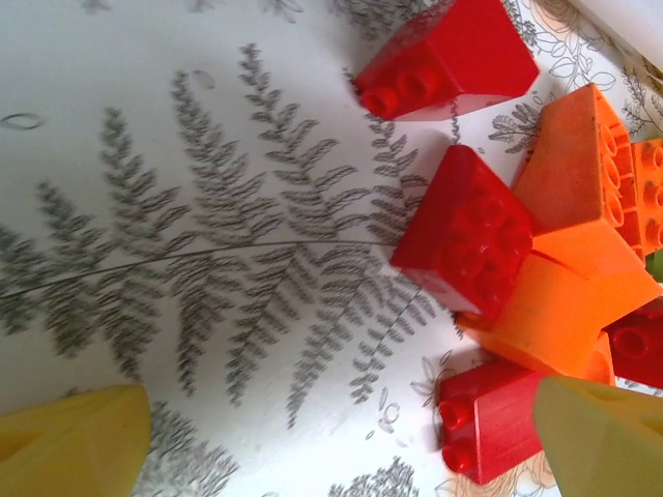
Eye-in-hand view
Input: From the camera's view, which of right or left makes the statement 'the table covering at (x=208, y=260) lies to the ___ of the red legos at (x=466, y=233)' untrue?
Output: right
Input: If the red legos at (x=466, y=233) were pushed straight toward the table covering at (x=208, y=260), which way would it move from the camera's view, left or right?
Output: left
